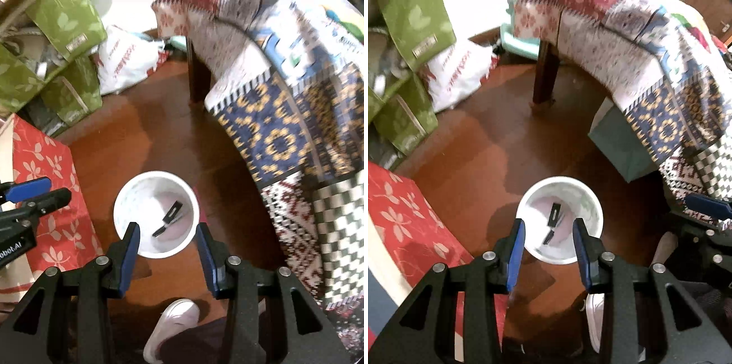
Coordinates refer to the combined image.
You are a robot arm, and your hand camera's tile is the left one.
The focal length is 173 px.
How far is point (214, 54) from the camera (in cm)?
23.1
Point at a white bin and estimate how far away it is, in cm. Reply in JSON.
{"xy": [126, 196], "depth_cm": 39.1}
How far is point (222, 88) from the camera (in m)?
0.173
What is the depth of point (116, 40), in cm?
47.4
